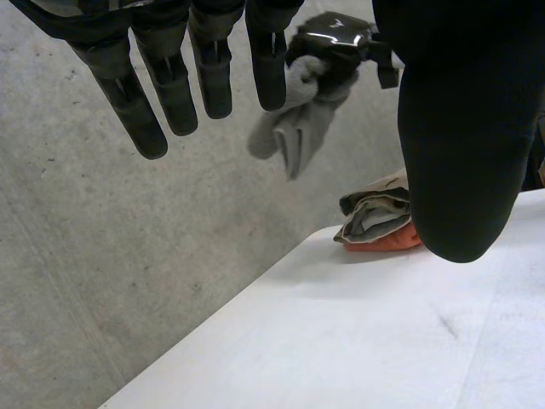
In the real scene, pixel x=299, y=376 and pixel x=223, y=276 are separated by 40.1 centimetres, point to point.
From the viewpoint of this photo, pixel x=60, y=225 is 58.8 centimetres away.
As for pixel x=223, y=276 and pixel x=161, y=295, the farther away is pixel x=223, y=276.
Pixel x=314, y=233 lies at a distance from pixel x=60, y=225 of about 65.9 centimetres.
